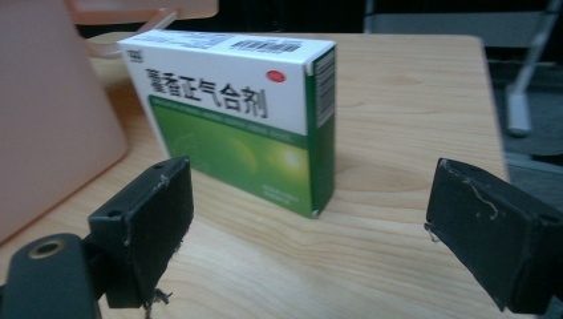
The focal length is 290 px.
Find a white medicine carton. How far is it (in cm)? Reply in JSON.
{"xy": [237, 91], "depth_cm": 14.6}
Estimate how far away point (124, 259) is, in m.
0.06
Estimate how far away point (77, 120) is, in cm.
19.7
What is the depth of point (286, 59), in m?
0.12
